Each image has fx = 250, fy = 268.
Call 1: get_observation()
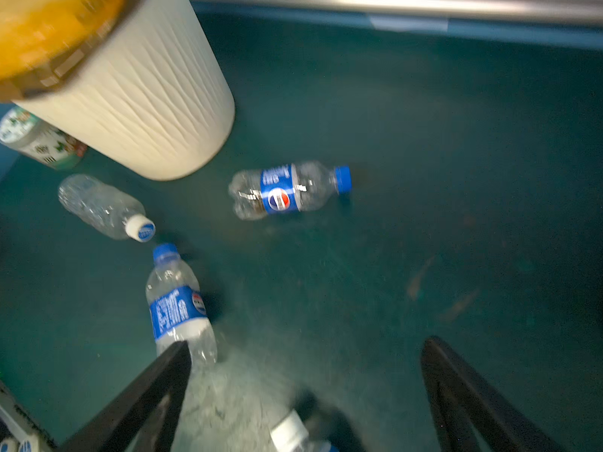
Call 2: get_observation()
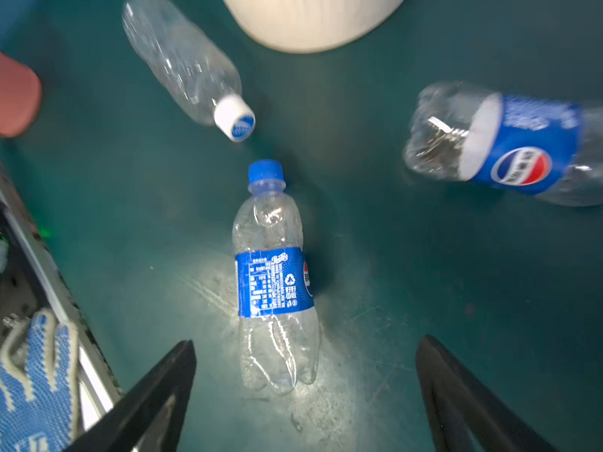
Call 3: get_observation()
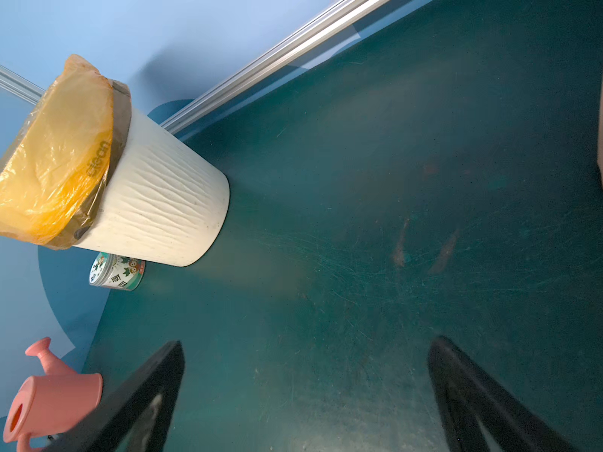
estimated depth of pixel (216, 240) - 49.9 cm
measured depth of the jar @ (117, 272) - 58.0 cm
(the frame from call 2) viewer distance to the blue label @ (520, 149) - 15.7 cm
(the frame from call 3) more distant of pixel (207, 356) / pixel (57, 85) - pixel (207, 356)
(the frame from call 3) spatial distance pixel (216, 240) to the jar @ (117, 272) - 28.1 cm
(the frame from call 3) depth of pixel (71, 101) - 30.8 cm
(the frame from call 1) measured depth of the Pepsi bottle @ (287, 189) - 31.4 cm
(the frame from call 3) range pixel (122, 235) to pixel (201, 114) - 35.7 cm
